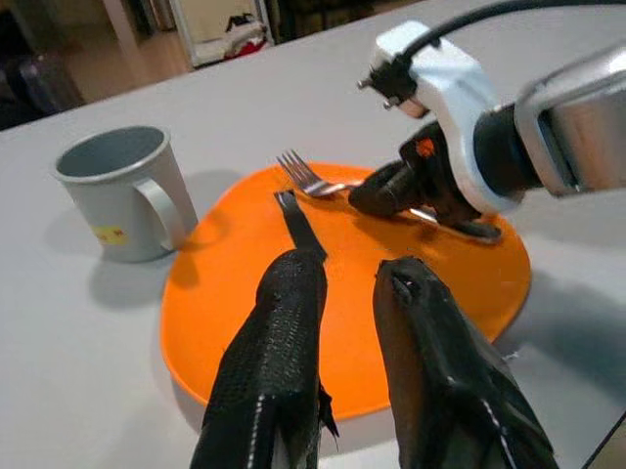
Query: What is the direct line distance between the point at (x=516, y=393) and the small yellow label located at (x=106, y=234)?
Result: 0.285 m.
Query: Has the point at (x=529, y=381) got more than 0.3 m of space between it and the camera?
Result: No.
Query: how much further is the small yellow label located at (x=106, y=234) than the point at (x=516, y=393) from the cam
Result: 0.220 m.
Query: Estimate the camera's range to the point at (x=397, y=211).
Result: 0.265 m.
Query: What's the camera depth reading for the point at (x=542, y=79)?
Result: 0.167 m.
Query: Based on this photo, what's the distance between the point at (x=536, y=262) and the point at (x=529, y=381)?
Result: 0.087 m.
